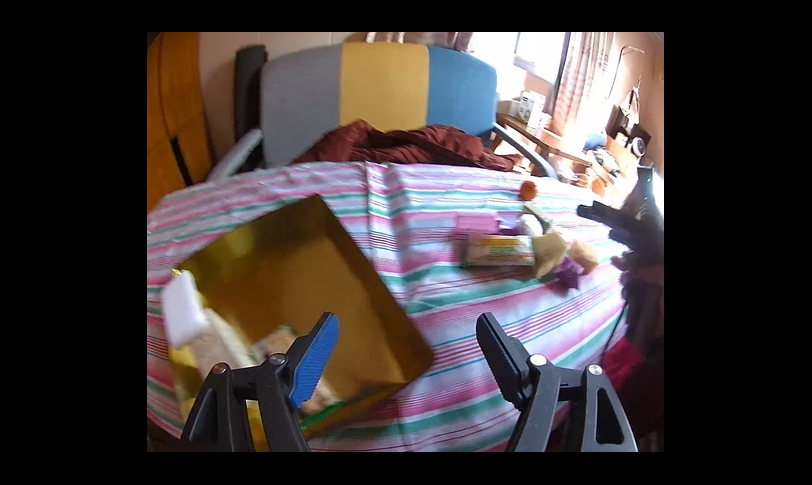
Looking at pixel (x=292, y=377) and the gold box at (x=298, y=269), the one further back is the gold box at (x=298, y=269).
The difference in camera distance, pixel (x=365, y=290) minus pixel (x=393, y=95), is -54.3 cm.
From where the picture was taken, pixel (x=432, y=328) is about 23.5 cm away.
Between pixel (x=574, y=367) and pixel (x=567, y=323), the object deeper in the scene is pixel (x=567, y=323).
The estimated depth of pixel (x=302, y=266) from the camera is 27.6 cm.
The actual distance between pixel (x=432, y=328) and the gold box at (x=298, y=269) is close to 19.0 cm.
